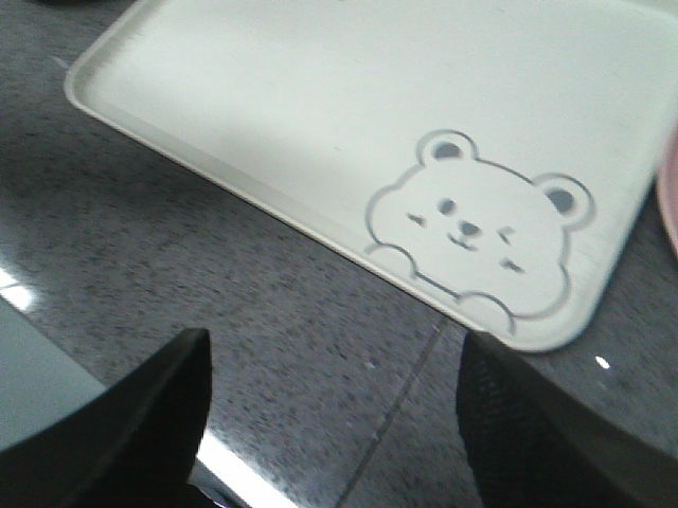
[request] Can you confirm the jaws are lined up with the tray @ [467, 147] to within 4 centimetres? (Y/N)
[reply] N
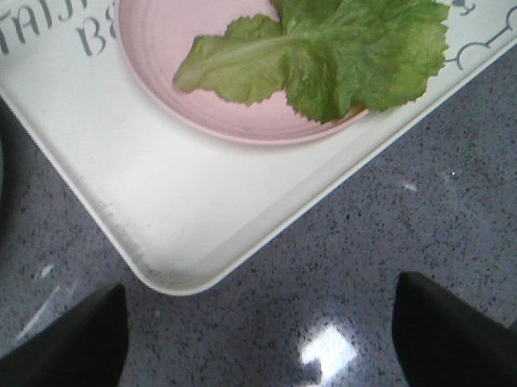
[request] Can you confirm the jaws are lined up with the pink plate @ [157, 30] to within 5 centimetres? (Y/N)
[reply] N
